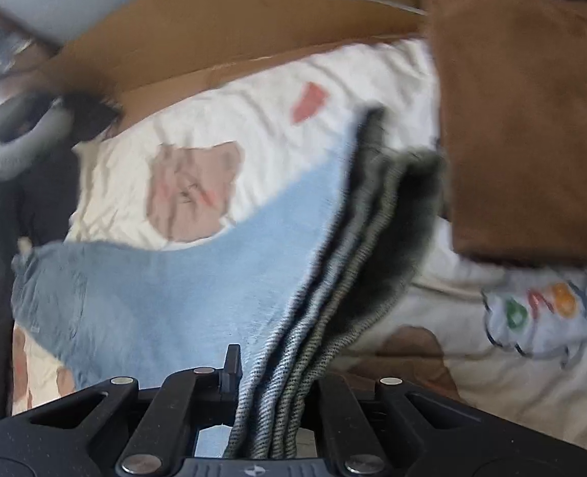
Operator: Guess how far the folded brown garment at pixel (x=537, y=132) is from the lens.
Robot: about 0.331 m
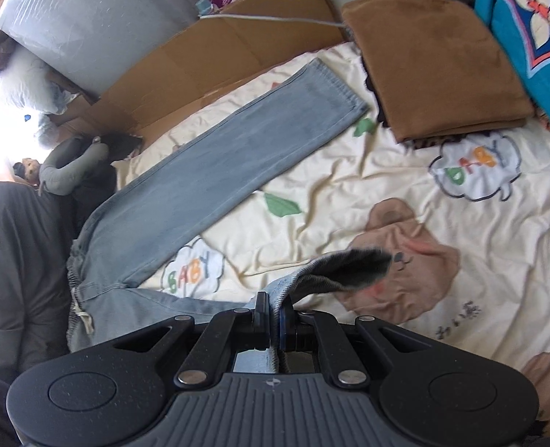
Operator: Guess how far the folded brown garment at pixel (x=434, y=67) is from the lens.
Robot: about 0.332 m
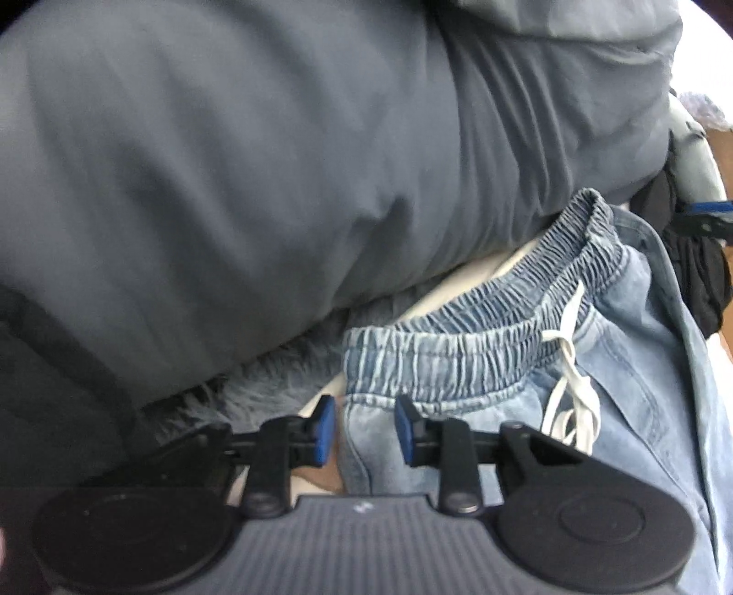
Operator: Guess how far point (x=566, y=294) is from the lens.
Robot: about 0.201 m
